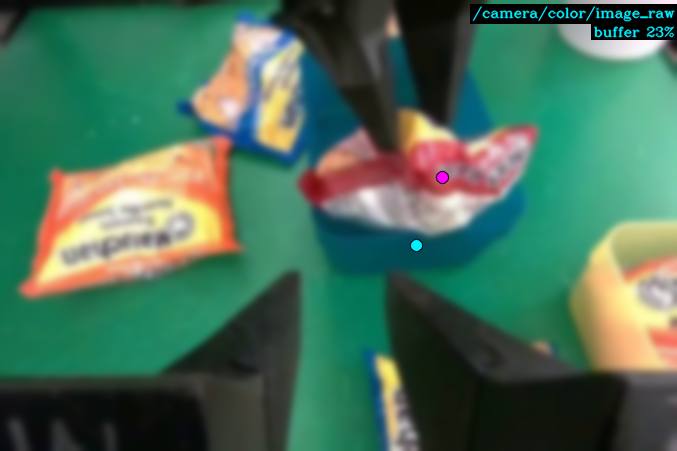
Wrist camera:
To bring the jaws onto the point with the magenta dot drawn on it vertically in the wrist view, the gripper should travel 9 mm up.
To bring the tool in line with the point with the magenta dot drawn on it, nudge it right.
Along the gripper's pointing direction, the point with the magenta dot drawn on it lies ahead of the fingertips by 91 mm.
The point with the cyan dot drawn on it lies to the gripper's right.
